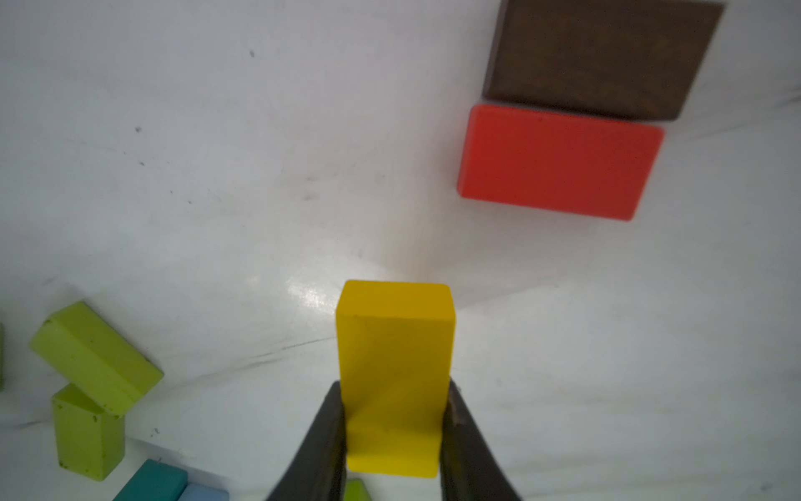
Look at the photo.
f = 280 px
Q: An instruction says 'move ___ from the yellow block at pixel x=396, y=320 to reach the red block at pixel x=543, y=160' in the camera's view. Which word would make it wrong, right or left?
A: left
Q: Suppose a robot labels objects in order along a horizontal pass, and the lime-green block at pixel x=76, y=341 gets an earlier label than the red block at pixel x=543, y=160. Did it start at the left or right?
A: left
Q: Suppose the image is a map with north at the bottom. Is the brown block at pixel x=607, y=58 north of the yellow block at pixel x=396, y=320?
A: no
Q: Were this image turned on its side counterclockwise, would the brown block at pixel x=607, y=58 be shown below or above the yellow block at pixel x=396, y=320?
A: above
Q: If you spun the picture half a turn, which of the brown block at pixel x=607, y=58 or the red block at pixel x=543, y=160 would sit lower in the frame?
A: the brown block
